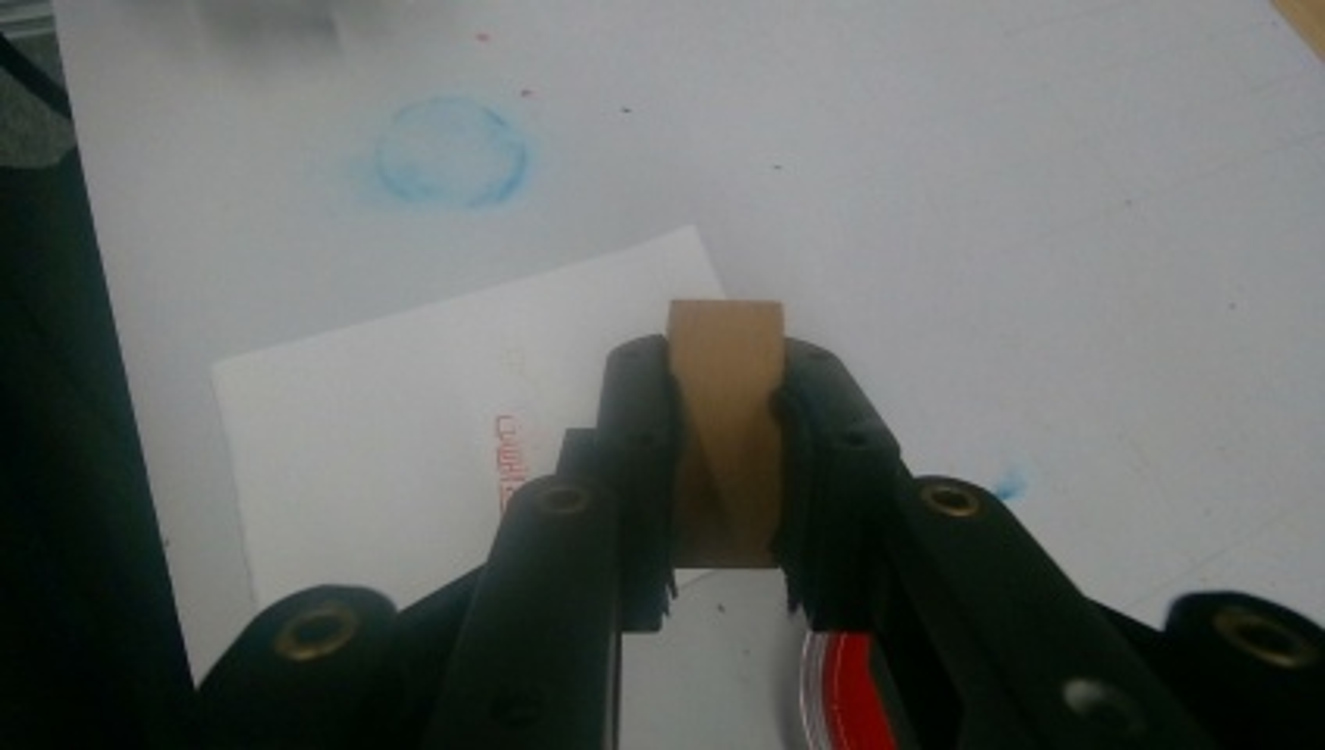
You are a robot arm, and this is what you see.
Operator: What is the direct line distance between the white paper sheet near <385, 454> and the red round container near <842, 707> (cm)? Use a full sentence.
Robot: The straight-line distance between the white paper sheet near <385, 454> and the red round container near <842, 707> is 13.7 cm.
